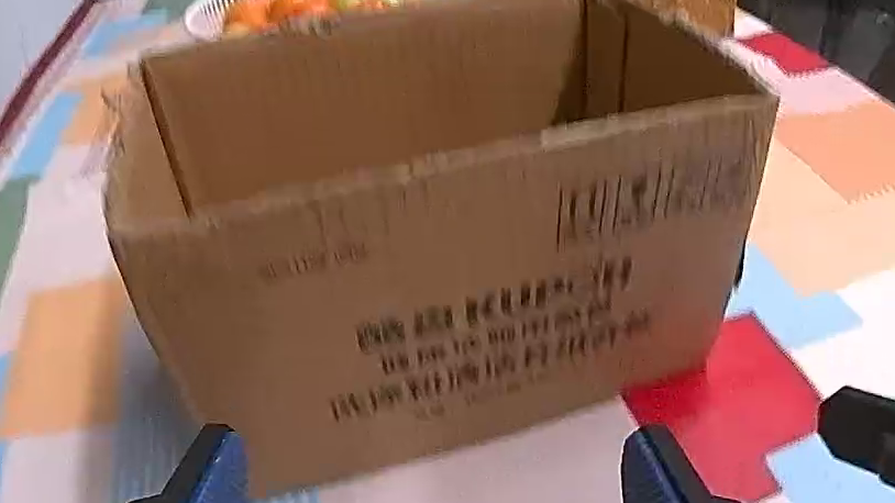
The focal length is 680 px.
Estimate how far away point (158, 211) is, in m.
0.260
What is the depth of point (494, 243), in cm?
21.4
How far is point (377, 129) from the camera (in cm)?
33.8
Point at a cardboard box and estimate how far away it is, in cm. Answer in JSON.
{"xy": [432, 225], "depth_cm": 20.3}
